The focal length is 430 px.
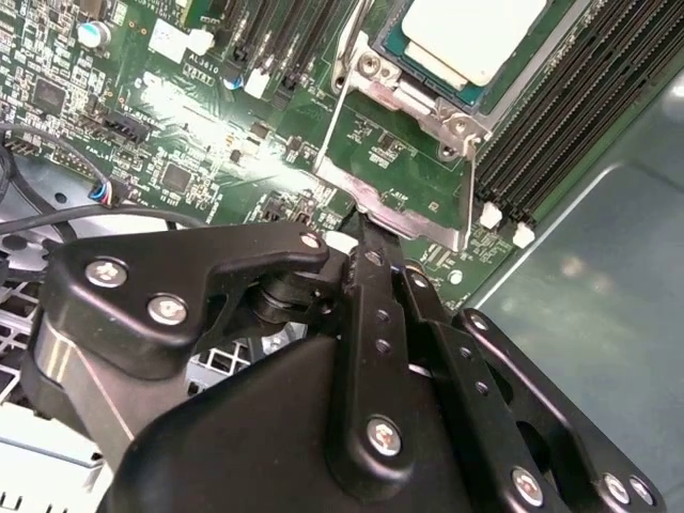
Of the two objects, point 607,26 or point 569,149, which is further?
point 569,149

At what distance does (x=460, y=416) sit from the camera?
0.254ft

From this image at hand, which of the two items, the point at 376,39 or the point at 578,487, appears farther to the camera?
the point at 376,39

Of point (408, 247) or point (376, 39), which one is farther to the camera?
point (408, 247)

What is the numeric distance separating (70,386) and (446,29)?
16.2 centimetres

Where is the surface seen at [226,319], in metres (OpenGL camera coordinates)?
(-0.026, -0.015, -0.097)

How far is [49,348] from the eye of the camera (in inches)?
2.71

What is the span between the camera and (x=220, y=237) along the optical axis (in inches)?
3.76

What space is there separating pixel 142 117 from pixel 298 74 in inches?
2.74

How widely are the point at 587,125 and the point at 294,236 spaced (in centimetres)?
15.1

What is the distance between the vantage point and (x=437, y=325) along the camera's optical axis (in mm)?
101

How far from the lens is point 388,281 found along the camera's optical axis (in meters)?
0.118

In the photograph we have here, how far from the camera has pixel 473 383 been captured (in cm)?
8.5

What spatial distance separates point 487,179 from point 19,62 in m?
0.203

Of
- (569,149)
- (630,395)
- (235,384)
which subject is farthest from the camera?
(630,395)

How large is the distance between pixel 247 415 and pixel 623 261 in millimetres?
174

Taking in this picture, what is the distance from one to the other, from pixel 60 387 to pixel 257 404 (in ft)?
0.119

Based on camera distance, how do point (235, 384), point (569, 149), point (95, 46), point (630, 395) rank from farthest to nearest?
point (630, 395) → point (569, 149) → point (95, 46) → point (235, 384)

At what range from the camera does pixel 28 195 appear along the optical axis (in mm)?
189

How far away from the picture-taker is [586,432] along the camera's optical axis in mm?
91

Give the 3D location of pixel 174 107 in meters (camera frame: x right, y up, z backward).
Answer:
(-0.070, 0.062, -0.178)

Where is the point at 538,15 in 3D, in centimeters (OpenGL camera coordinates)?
(7.4, 9.0, -15.7)

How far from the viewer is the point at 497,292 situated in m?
0.219
